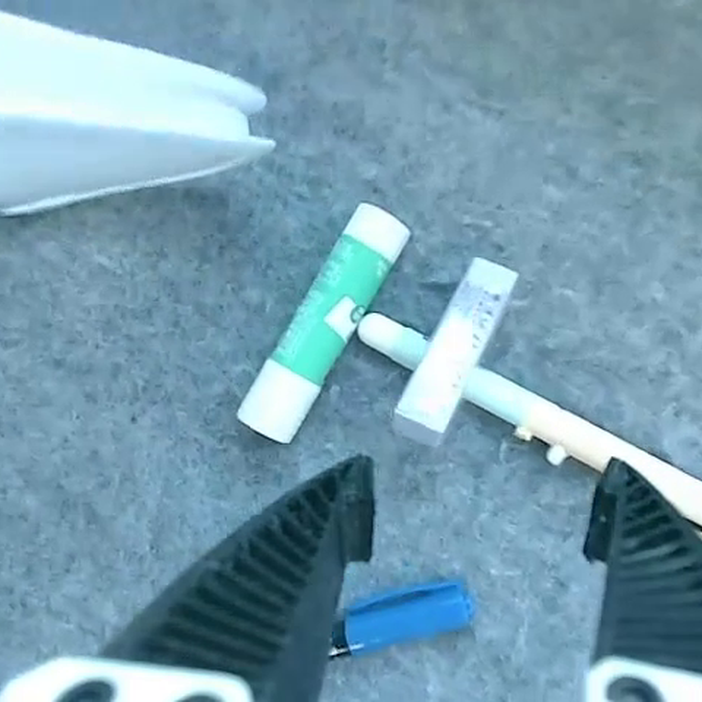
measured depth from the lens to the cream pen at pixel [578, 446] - 20.3 centimeters
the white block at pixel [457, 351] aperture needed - 1.5 centimeters
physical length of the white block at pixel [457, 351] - 6.1 centimeters
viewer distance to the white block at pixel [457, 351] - 19.1 centimeters
